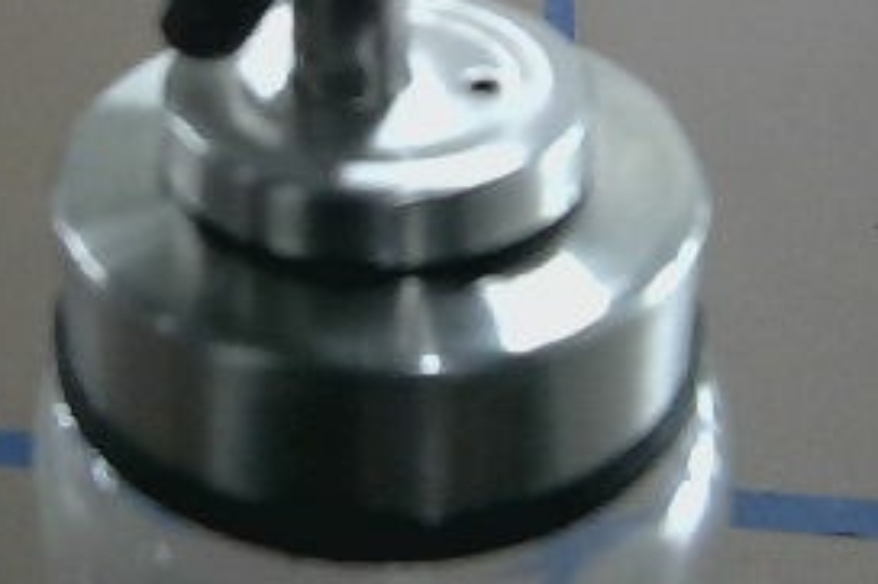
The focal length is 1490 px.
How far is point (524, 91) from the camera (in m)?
0.111
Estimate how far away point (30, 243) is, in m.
0.376
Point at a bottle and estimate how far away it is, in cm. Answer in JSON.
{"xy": [385, 433], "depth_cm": 10.0}
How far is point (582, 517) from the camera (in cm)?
10.8
